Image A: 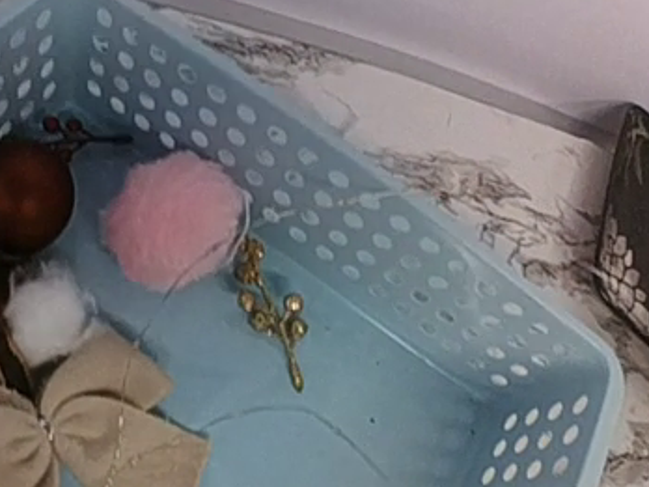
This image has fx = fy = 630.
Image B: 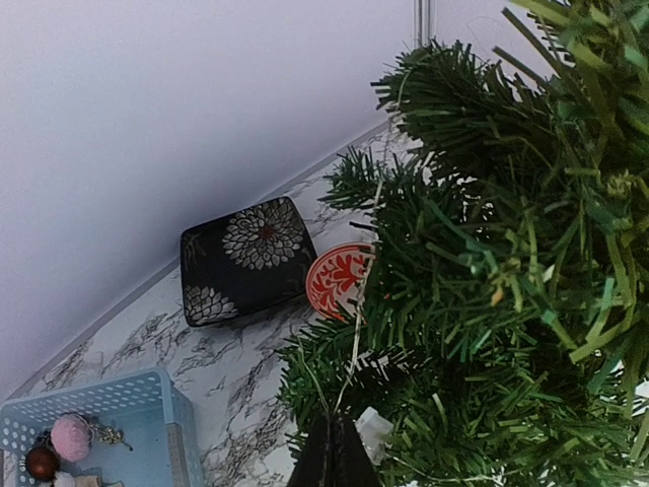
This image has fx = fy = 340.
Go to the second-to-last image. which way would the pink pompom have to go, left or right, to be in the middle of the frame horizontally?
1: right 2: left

1: right

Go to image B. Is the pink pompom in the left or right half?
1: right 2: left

2: left

